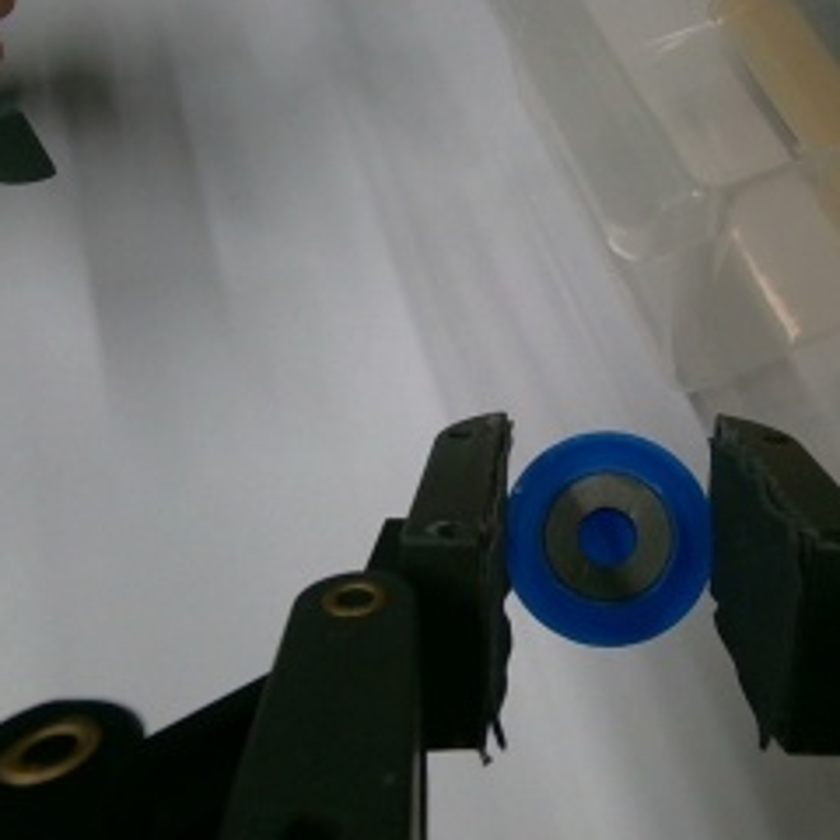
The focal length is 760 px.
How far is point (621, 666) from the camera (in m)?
0.188
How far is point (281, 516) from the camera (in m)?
0.210
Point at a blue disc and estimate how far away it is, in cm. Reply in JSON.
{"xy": [610, 512], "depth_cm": 8.7}
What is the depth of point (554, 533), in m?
0.086
